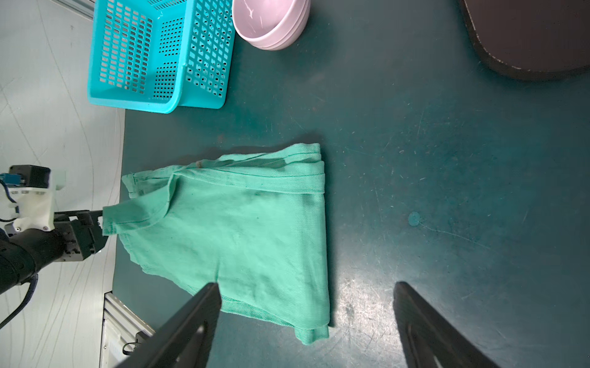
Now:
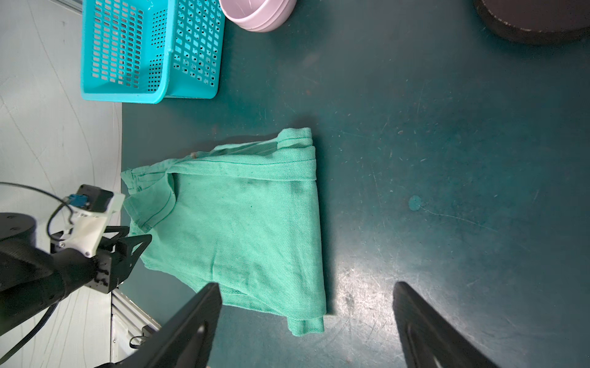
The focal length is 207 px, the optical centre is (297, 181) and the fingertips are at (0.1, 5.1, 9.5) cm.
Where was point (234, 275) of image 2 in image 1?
[240, 287]
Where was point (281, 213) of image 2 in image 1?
[292, 225]
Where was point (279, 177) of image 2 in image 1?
[291, 190]
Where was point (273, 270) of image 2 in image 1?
[282, 281]
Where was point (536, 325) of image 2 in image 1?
[525, 338]
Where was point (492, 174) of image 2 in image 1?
[486, 195]
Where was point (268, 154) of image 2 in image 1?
[279, 167]
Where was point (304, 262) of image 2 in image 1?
[316, 271]
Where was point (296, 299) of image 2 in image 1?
[308, 308]
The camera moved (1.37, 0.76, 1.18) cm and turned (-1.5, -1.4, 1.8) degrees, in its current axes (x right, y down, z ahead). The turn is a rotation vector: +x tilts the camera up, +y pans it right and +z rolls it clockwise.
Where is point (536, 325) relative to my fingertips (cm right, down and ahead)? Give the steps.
Match in image 1: (525, 338)
Lens distortion: small
Corrected for the turn = (525, 338) rotated by (1.5, 1.4, -1.8) degrees = (537, 327)
Parallax in y = 327 - 325 = 2 px, too small to triangulate
Depth by eye: about 17.4 cm
Right of the camera: about 20.2 cm
Down from the camera: about 11.4 cm
From the fingertips = (right, down, depth) - fingertips = (20.2, 11.4, 17.4) - (0.1, 5.1, 9.5) = (20.1, 6.3, 7.9) cm
Is that point where the fingertips would close? no
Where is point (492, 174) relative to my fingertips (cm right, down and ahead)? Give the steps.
Match in image 1: (486, 195)
Lens distortion: small, but non-square pixels can throw off triangulation
Depth by eye: about 18.9 cm
Right of the camera = (x - centre x) * depth / focal length = (492 - 297) * 18.9 / 207 = 17.8 cm
Down from the camera = (y - centre y) * depth / focal length = (174 - 181) * 18.9 / 207 = -0.6 cm
From the fingertips = (right, down, depth) - fingertips = (17.8, -0.6, 18.9) - (0.1, 5.1, 9.5) = (17.7, -5.7, 9.4) cm
Is that point where the fingertips would close? no
